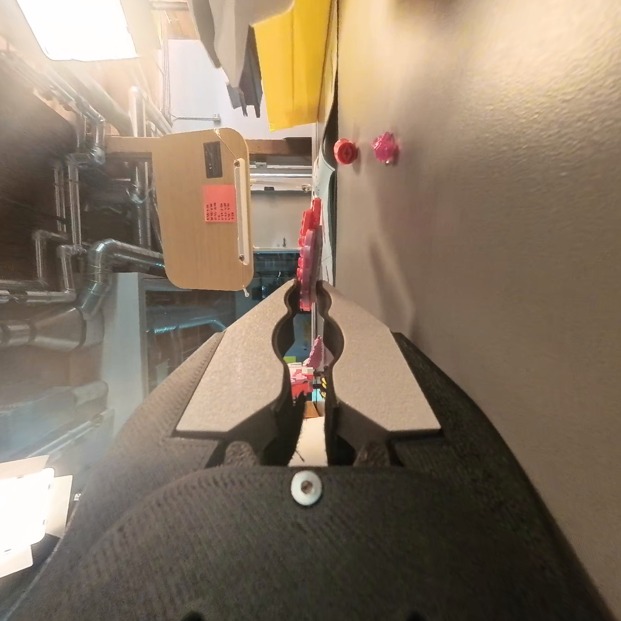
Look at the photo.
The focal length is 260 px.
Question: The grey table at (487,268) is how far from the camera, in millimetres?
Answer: Approx. 68 millimeters.

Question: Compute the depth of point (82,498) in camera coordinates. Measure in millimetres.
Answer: Approx. 52 millimeters.

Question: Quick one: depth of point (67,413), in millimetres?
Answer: Approx. 2310 millimeters.

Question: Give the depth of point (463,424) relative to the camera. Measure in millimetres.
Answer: Approx. 66 millimeters.

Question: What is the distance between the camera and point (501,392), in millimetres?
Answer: Approx. 63 millimeters.

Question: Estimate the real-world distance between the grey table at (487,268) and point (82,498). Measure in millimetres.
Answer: Approx. 104 millimeters.

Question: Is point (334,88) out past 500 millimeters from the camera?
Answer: Nope.

